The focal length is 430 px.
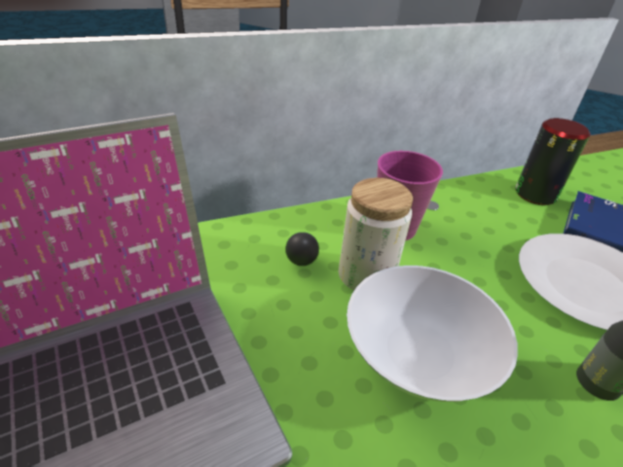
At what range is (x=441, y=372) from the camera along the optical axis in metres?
0.435

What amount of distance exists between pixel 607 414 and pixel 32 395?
52.9cm

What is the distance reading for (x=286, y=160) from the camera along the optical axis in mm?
982

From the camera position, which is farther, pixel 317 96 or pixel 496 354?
pixel 317 96

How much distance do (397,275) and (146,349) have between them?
274 mm

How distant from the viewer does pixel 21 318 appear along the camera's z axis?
16.02 inches

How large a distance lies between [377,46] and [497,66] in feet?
1.133

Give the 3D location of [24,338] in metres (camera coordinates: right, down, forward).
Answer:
(-0.274, 0.100, 0.414)

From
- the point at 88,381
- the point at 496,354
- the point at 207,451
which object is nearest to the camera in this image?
the point at 207,451

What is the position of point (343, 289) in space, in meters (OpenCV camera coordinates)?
(0.038, 0.067, 0.521)

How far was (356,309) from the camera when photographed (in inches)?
17.70

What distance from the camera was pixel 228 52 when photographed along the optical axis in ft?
2.598

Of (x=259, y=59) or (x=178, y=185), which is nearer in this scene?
(x=178, y=185)

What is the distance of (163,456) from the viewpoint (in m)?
0.348

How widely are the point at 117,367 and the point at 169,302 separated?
0.088 meters

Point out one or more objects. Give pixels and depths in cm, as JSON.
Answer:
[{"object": "bowl", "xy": [431, 334], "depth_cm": 47.1}, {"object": "jar", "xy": [374, 229], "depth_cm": 44.9}, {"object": "ball", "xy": [302, 249], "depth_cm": 51.9}, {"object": "plate", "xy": [576, 276], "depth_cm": 55.8}]

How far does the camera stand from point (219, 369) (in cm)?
41.3

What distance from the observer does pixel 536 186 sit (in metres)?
0.671
